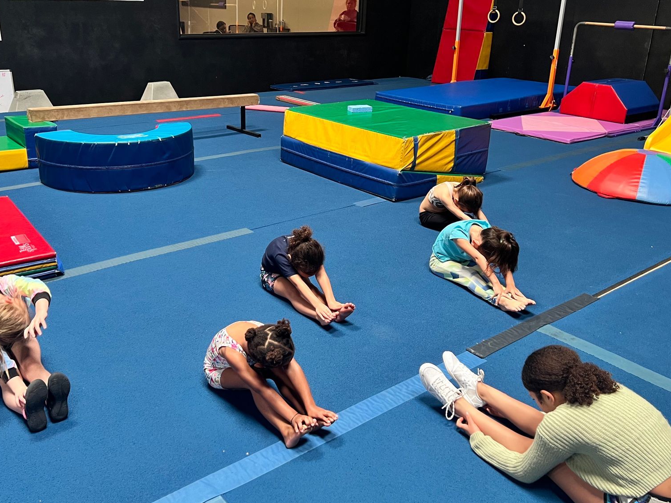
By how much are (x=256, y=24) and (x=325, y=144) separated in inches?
298

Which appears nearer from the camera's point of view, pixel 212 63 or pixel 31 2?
pixel 31 2

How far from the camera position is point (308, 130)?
7037 mm

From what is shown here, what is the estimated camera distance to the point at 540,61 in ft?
41.9

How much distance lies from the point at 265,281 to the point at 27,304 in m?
1.51

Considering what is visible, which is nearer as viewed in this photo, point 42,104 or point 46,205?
point 46,205

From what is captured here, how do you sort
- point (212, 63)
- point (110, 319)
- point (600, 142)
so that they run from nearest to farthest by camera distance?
point (110, 319), point (600, 142), point (212, 63)

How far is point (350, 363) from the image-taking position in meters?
3.47

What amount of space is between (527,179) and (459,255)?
309cm

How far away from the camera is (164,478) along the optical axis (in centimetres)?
259

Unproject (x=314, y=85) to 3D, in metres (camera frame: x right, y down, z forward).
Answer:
(-0.44, -3.52, 12.66)

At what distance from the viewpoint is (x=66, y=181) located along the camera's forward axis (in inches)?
239

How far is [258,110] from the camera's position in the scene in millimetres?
10481

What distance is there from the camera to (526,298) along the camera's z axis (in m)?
4.15

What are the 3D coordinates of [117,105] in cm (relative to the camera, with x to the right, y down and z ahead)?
(-263, -176, 718)

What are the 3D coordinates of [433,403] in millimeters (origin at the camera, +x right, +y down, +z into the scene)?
(507, 788, 3180)

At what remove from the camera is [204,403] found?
308 centimetres

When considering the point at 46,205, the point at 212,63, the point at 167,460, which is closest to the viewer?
the point at 167,460

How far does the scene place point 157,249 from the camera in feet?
15.8

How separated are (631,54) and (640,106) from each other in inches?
68.3

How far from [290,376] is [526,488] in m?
1.13

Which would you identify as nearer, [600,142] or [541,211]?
[541,211]

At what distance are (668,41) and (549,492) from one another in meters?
10.8
